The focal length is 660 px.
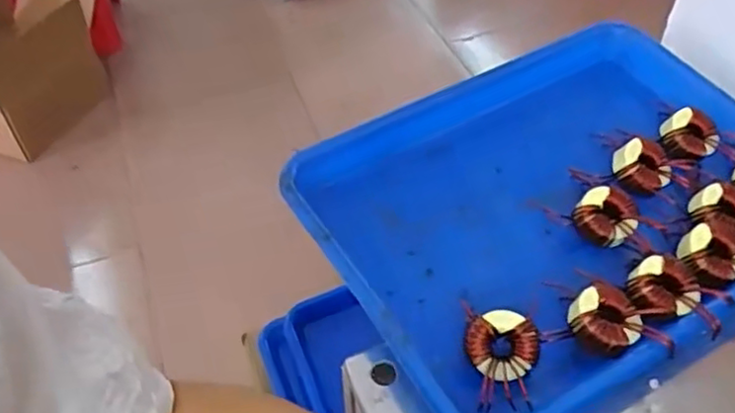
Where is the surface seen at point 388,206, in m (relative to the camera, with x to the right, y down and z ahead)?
(0.016, 0.000, 0.503)

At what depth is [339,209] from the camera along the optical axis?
0.498 metres

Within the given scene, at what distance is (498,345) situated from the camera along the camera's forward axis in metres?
0.379

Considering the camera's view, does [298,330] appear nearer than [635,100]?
No

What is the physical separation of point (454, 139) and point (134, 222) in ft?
5.283

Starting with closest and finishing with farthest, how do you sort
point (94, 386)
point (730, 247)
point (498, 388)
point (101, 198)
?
1. point (94, 386)
2. point (498, 388)
3. point (730, 247)
4. point (101, 198)

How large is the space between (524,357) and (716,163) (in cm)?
23.7

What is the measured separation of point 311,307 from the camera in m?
0.812

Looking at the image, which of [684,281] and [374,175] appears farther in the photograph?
[374,175]

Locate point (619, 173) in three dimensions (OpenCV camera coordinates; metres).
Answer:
(0.182, -0.024, 0.474)

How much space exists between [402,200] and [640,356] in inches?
8.14

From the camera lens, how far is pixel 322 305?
810mm

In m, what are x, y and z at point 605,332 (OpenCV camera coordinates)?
(0.134, 0.071, 0.371)

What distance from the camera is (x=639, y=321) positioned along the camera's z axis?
0.378 meters

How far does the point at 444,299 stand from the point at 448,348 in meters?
0.040

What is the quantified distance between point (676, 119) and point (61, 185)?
5.868 ft

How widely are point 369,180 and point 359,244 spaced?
0.165 ft

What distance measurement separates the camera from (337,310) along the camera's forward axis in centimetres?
81.1

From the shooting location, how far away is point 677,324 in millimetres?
380

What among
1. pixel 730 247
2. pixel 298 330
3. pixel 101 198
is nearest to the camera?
pixel 730 247

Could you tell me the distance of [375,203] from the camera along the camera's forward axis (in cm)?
50.3

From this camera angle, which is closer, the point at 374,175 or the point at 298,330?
the point at 374,175

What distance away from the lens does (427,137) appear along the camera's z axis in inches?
20.18
